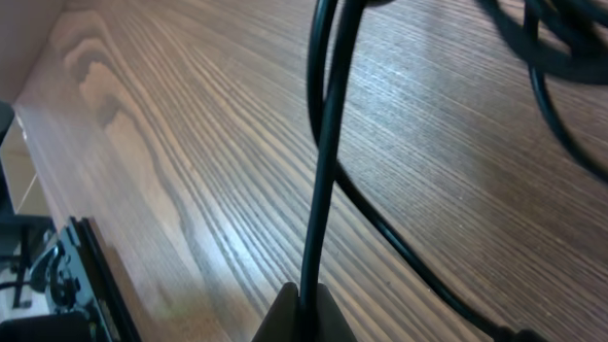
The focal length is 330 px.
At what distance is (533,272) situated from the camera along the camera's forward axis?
156mm

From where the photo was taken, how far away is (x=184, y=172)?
0.309 meters

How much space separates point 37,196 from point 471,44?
1424mm

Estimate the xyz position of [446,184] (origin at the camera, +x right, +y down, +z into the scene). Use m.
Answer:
(0.080, 0.008, 0.186)

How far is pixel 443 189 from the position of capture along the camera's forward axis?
0.611 ft

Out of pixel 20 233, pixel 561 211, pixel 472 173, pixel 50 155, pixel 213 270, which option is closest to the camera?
pixel 561 211

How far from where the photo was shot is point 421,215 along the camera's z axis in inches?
7.46

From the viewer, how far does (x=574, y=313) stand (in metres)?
0.145

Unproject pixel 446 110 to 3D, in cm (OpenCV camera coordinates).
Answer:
(8.4, -3.5, 19.5)

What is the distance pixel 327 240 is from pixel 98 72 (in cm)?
41.4

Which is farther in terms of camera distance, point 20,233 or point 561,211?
point 20,233

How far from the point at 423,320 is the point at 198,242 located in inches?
7.30

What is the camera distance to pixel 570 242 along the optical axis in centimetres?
15.2

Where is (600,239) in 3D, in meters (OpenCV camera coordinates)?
(0.133, 0.031, 0.147)

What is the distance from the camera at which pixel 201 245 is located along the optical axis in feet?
0.909

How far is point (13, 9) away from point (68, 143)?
0.915ft

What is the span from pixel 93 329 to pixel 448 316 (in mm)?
284

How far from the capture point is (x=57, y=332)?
0.264m

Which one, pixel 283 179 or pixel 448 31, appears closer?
pixel 448 31

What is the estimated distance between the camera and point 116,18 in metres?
0.457

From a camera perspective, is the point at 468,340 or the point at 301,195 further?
the point at 301,195

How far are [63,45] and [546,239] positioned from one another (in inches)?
26.58

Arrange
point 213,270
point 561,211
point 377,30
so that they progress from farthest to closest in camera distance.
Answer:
point 213,270 → point 377,30 → point 561,211
